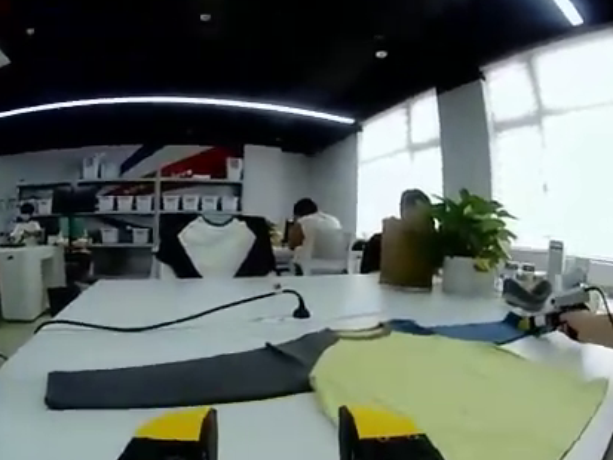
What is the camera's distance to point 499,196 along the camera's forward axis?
2.465 metres

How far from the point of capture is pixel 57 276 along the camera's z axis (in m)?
2.873

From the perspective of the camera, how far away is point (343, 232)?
291.9 cm

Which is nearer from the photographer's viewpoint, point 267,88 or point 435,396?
point 435,396

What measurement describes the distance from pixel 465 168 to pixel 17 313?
15.672 ft

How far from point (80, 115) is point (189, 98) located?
2.239m

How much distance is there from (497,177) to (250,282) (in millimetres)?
2518

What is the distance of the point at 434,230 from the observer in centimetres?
105.9

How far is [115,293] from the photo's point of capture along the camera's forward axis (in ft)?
2.468

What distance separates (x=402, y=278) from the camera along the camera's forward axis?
3.681 ft

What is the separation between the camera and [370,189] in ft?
14.422

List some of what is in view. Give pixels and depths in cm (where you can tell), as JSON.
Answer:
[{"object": "black cable", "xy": [171, 321]}, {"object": "blue sleeve", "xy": [463, 333], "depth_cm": 54.1}, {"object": "dark grey sleeve", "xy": [168, 379], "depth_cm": 31.1}]

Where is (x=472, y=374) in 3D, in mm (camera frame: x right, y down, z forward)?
(233, 188, 351)

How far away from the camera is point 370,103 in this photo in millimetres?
3974

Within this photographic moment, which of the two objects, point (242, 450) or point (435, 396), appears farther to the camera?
point (435, 396)

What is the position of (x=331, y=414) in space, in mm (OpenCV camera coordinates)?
(28, 180, 268)

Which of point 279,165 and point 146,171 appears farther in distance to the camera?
point 279,165

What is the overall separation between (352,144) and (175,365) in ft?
15.850
